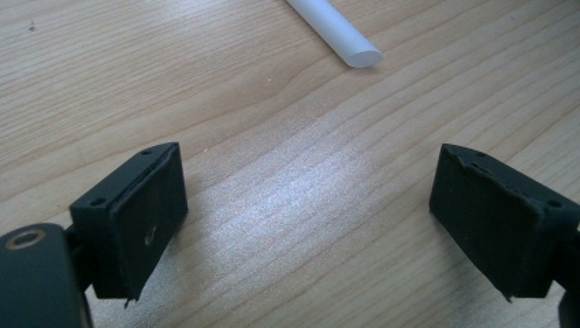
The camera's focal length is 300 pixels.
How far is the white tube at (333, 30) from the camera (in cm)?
12.0
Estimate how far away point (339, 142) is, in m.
0.112
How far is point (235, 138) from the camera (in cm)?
11.2
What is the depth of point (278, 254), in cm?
9.5
